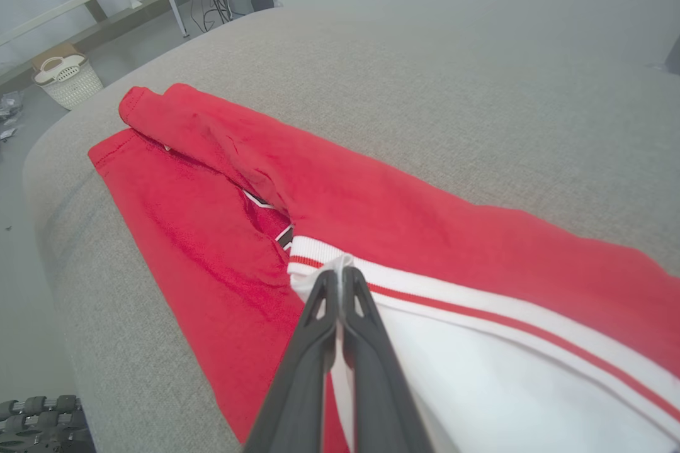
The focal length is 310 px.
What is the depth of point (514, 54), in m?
0.279
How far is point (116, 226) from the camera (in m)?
0.226
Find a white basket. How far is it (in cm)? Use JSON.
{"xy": [71, 82], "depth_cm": 107.1}
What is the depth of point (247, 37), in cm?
45.3
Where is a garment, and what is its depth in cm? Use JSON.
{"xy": [566, 348], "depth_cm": 10.9}
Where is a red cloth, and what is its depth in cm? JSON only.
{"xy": [353, 203], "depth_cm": 16.4}
